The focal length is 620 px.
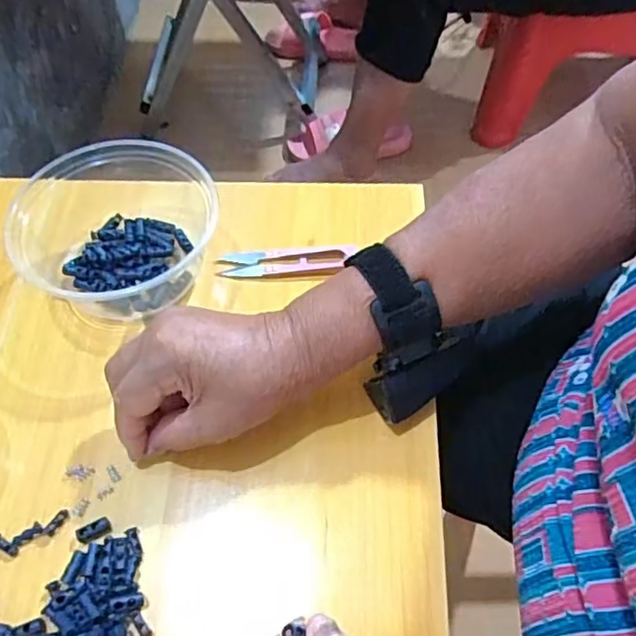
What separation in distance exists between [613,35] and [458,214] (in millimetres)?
920

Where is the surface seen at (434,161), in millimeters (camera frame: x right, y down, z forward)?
(229, -302, 1249)

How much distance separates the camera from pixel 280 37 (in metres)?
1.44

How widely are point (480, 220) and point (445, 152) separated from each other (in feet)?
3.22

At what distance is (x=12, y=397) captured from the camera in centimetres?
40.3

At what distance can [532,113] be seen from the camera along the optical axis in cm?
121.7

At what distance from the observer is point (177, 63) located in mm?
1307

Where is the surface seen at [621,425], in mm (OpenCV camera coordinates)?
(120, 44, 243)

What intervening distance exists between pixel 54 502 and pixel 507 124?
44.25 inches

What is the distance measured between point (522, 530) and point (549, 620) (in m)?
0.05

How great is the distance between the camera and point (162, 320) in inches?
13.14

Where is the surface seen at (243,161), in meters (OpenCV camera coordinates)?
(-0.146, -0.298, 1.235)

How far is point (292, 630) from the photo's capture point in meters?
0.27

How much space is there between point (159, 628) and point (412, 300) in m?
0.22

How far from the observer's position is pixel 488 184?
337 mm

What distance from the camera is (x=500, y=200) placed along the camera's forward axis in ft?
1.08

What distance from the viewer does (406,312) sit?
342mm

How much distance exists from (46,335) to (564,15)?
3.117 ft
